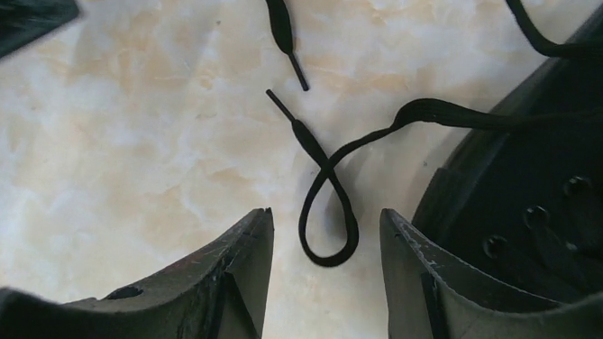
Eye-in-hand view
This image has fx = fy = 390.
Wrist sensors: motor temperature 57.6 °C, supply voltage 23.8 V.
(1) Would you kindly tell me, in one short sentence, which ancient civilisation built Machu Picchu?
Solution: Machu Picchu was built by the Inca.
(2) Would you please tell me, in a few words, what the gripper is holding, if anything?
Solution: Nothing, it's open
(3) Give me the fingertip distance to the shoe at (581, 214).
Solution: about 8.7 cm
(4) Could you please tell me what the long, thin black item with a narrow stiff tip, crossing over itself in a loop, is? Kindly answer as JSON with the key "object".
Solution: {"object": "shoelace"}
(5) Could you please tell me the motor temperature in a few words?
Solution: 57.6 °C
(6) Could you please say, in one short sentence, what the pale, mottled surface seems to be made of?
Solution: It seems to be made of marble or a marble-look material.
